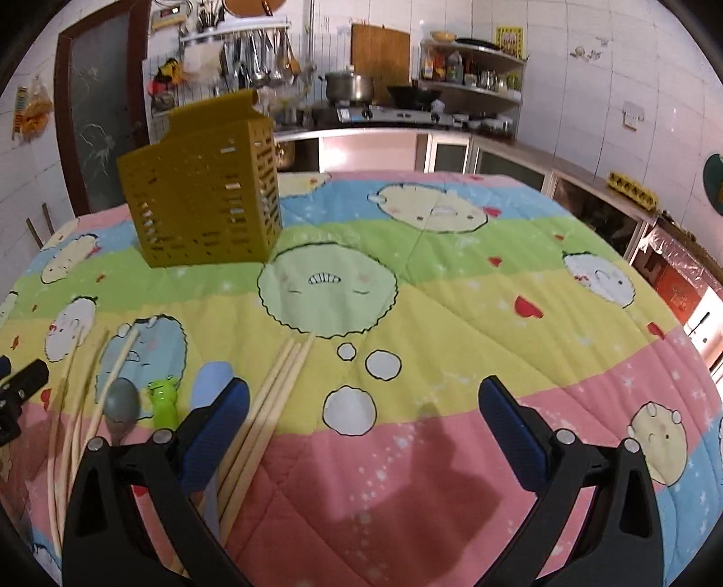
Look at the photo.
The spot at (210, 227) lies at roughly 223 mm from the camera.
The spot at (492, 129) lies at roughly 1442 mm from the camera.
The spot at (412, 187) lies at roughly 381 mm from the camera.
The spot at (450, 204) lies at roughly 342 mm from the camera.
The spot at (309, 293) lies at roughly 211 mm from the camera.
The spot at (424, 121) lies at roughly 1217 mm from the camera.
